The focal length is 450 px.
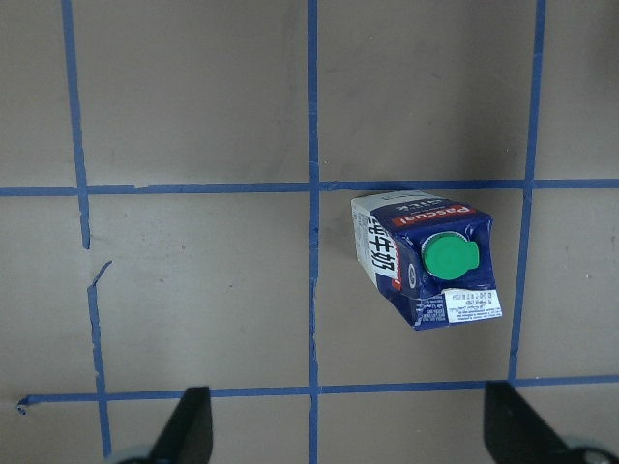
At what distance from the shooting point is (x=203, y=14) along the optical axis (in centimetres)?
44.7

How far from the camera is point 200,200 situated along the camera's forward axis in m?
0.481

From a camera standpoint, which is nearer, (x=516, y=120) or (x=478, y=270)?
(x=478, y=270)

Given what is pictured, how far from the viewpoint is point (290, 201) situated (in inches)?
19.15

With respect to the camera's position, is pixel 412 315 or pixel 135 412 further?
pixel 135 412

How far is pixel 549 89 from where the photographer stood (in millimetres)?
479

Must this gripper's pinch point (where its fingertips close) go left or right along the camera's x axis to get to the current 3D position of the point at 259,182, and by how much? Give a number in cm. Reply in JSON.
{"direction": "left", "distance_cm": 7.1}

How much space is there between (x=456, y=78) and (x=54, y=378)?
557 mm

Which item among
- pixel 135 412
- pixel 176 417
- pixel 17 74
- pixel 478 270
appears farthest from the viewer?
pixel 135 412

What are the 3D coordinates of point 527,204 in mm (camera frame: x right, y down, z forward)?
(238, -27, 501)

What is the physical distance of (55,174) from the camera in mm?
468

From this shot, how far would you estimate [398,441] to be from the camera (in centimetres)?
54.8

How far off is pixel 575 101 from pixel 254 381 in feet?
1.562

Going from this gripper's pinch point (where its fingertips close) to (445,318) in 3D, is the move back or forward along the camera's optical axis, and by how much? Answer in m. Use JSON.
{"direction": "forward", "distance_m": 0.154}

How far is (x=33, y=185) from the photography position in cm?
46.9

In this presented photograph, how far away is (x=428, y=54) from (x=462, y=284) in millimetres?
270

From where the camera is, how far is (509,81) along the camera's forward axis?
0.475 meters

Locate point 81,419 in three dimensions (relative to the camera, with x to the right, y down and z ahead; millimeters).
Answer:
(-274, 223, 521)

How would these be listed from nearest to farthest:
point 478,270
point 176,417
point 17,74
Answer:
point 176,417 → point 478,270 → point 17,74

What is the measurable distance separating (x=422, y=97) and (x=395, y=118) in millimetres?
36

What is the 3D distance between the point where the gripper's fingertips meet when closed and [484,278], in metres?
0.188

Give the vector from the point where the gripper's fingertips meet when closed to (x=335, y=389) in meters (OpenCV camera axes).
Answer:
(0.013, 0.130, 0.371)

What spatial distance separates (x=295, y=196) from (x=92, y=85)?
23.6cm

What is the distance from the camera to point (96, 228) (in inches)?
18.93

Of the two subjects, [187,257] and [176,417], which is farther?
[187,257]

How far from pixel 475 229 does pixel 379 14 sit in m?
0.266

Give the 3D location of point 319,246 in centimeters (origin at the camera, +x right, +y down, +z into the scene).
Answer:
(0.5, 1.9, 49.7)
